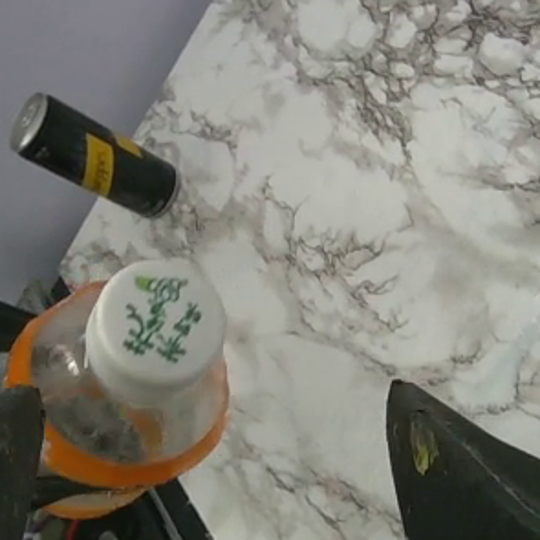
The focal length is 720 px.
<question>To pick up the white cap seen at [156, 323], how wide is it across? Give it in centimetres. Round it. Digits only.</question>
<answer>3</answer>
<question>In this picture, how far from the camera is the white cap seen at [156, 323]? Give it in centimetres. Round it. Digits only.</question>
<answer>17</answer>
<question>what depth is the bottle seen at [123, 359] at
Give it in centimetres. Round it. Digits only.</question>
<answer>16</answer>
